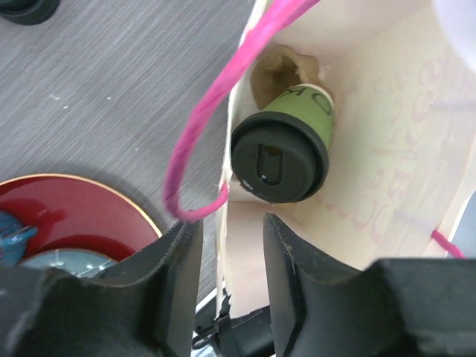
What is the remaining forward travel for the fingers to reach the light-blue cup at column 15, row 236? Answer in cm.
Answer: Roughly 8 cm
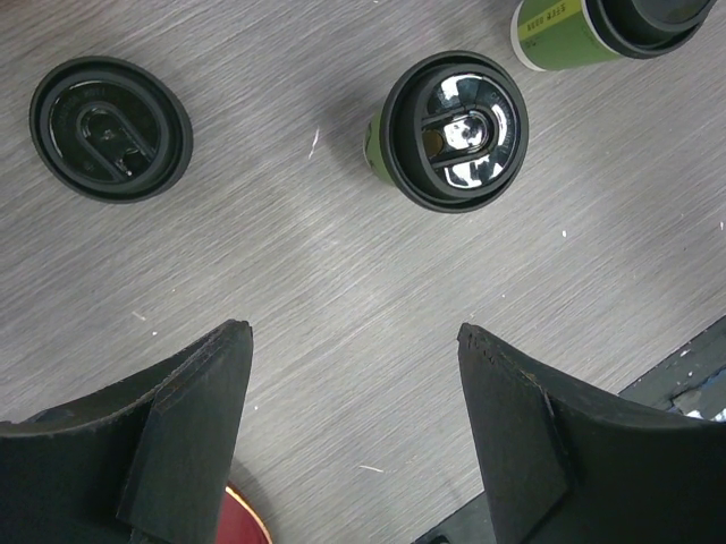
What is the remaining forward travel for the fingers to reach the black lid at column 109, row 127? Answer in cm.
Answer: Roughly 16 cm
